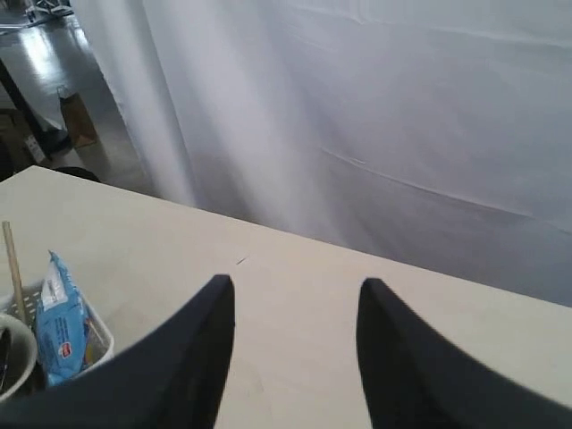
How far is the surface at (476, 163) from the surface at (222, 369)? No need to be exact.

about 69 cm

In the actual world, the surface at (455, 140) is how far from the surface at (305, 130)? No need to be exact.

about 28 cm

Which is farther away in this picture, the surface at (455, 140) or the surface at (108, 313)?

the surface at (455, 140)

